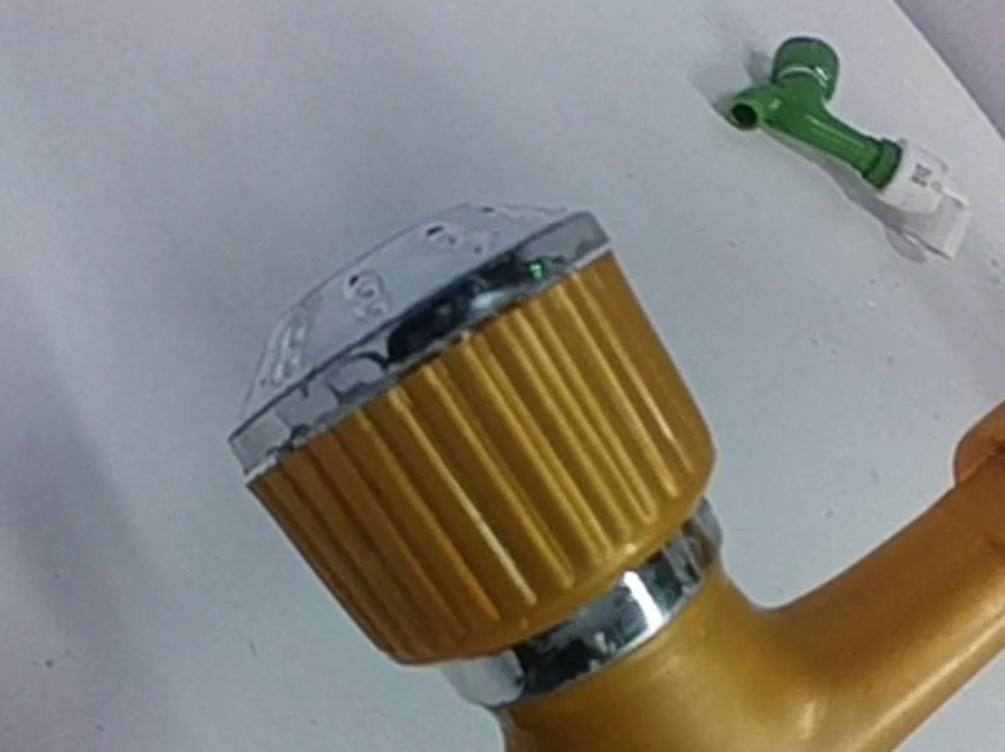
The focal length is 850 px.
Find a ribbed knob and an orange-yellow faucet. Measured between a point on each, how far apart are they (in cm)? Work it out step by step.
Ribbed knob: at (535, 459), depth: about 5.9 cm
Orange-yellow faucet: at (472, 434), depth: about 5.8 cm
Gap in the image plane: about 0.5 cm
Depth gap = 5.9 - 5.8 = 0.1 cm
Total distance = sqrt(gap in the image plane^2 + depth gap^2) = sqrt(0.5^2 + 0.1^2) = 0.5 cm
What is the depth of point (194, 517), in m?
0.234
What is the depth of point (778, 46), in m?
0.476
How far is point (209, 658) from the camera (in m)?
0.222
